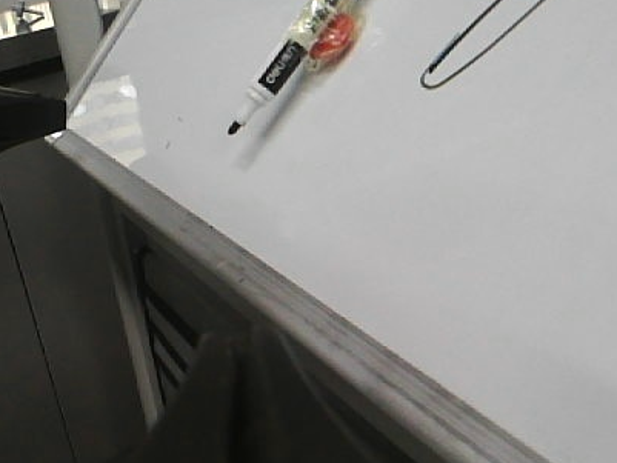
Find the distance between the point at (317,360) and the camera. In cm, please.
31.8

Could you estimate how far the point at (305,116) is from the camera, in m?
0.394

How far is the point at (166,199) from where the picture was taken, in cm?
44.5

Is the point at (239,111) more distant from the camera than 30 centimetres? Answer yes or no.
yes

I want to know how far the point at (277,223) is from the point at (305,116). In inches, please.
2.5

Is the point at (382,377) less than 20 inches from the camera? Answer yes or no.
yes

